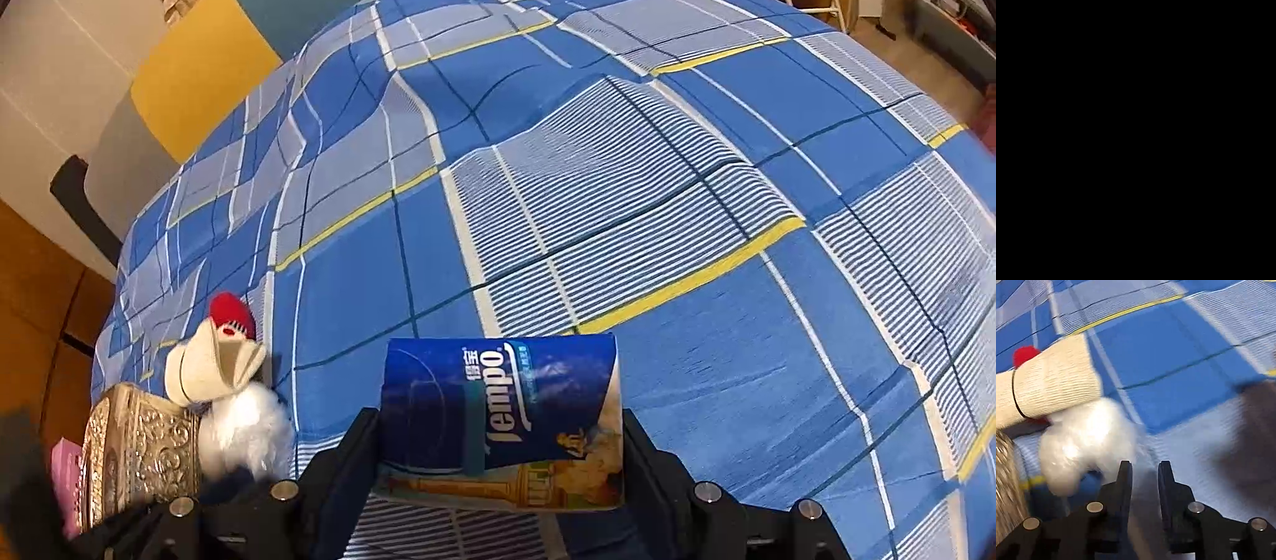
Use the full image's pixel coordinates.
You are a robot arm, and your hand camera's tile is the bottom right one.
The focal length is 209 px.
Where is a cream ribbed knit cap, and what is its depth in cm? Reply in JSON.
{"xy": [1048, 385], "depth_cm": 13.6}
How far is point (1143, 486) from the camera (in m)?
0.143
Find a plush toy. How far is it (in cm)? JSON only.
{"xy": [1088, 446], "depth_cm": 12.6}
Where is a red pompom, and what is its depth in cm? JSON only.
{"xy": [1026, 355], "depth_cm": 18.6}
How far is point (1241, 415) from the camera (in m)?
0.163
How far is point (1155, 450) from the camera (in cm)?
15.6
